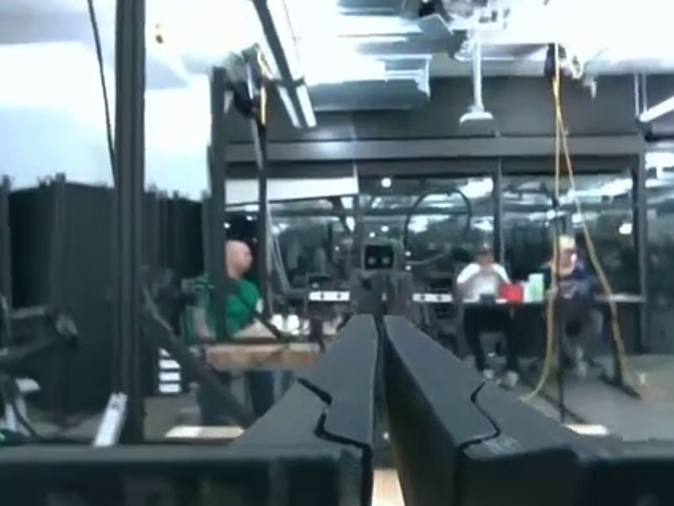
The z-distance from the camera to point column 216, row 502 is 3.4 cm.
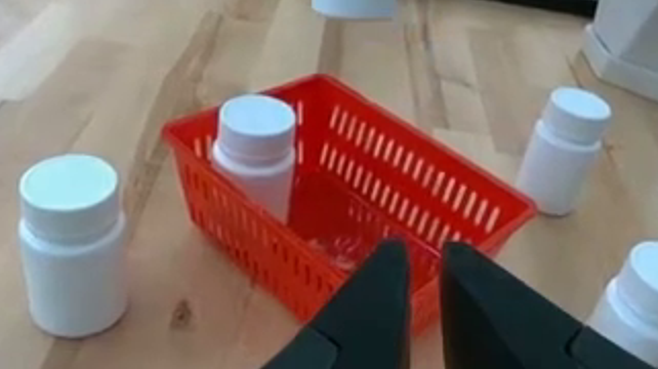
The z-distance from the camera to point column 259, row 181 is 31.2 cm.
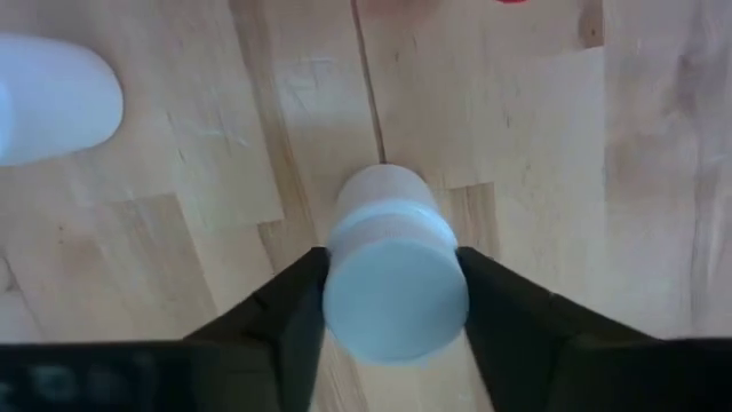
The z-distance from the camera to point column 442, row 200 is 15.3 cm.
